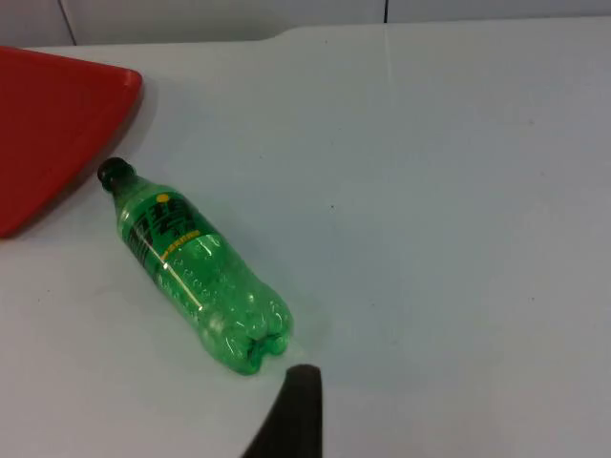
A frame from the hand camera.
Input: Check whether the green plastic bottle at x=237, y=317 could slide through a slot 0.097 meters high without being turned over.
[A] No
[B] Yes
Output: [B]
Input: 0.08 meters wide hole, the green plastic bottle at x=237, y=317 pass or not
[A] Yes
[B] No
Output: [A]
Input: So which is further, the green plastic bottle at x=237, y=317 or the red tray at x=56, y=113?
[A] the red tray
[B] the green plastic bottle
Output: [A]
